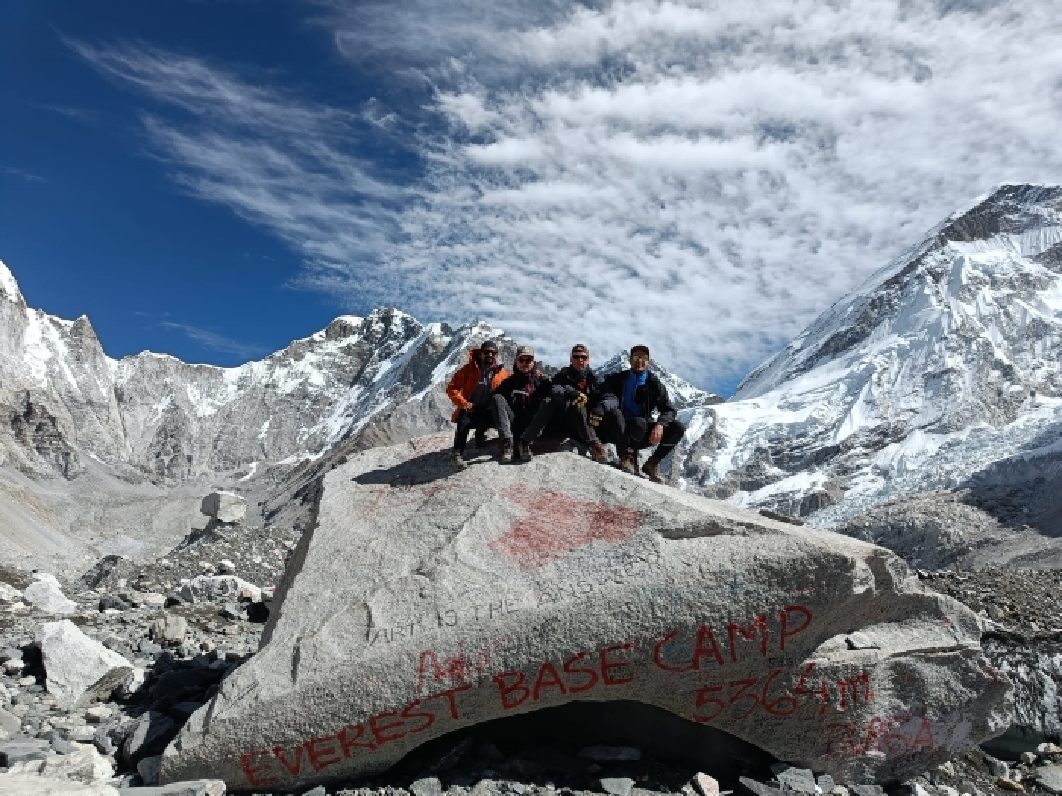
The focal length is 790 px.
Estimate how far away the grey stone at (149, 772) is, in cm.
674.6
